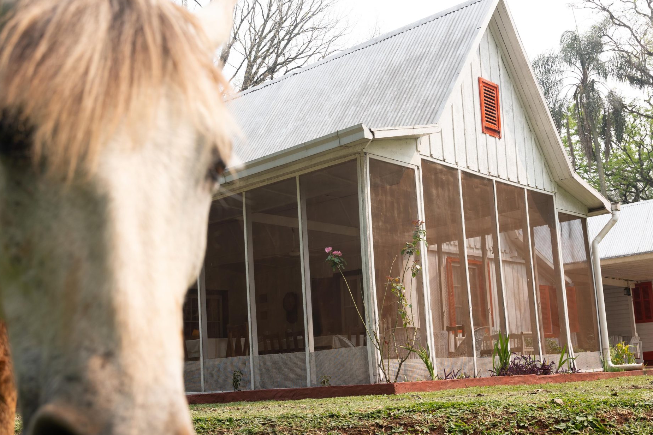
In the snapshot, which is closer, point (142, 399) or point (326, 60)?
point (142, 399)

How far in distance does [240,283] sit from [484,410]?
22.9 ft

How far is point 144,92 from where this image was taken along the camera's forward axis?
1.55m

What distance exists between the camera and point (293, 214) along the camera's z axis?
11752mm

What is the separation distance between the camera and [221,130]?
1746mm

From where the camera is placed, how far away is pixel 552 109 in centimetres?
3621

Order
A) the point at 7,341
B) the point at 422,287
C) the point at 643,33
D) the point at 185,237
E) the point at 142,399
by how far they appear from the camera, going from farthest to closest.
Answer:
the point at 643,33, the point at 422,287, the point at 7,341, the point at 185,237, the point at 142,399

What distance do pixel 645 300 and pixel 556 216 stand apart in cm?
1305

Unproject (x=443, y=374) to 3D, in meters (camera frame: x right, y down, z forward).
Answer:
(1.69, 2.26, 9.98)

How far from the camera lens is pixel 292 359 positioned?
10235 millimetres

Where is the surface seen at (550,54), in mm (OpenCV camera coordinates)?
(11708, -8502, 36385)

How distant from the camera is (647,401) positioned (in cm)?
492

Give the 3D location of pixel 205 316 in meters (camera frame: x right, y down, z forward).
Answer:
(-2.00, 1.64, 11.75)

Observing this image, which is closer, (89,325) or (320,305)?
(89,325)

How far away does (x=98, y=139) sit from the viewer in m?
1.45

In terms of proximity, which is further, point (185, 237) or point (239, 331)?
point (239, 331)

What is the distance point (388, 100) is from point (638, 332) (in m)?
17.1

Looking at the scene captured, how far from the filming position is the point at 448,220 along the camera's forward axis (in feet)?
36.4

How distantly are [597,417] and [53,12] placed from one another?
4117 millimetres

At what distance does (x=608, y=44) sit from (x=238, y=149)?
28.9 meters

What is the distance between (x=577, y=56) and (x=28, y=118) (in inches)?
1452

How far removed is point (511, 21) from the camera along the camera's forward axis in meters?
12.9

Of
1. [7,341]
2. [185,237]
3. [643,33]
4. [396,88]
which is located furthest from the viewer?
[643,33]
